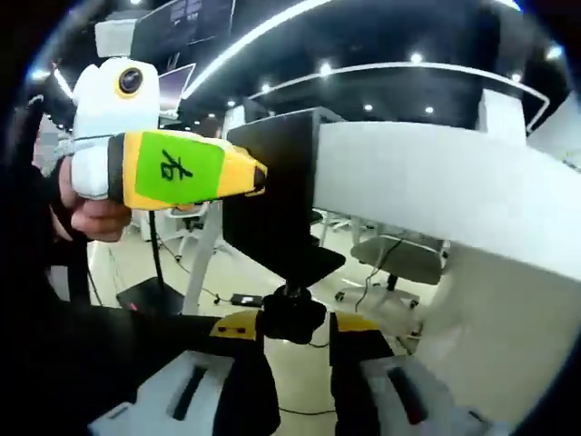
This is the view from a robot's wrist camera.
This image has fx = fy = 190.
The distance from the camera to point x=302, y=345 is 758 millimetres.
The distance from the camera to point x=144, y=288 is 772 millimetres.
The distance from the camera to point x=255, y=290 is 1160 millimetres.
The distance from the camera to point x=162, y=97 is 492 millimetres.
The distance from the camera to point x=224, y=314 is 877 millimetres.
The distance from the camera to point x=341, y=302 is 1118 millimetres.
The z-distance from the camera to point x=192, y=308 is 657 millimetres.
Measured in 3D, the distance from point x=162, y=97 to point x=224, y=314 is 1071 millimetres.
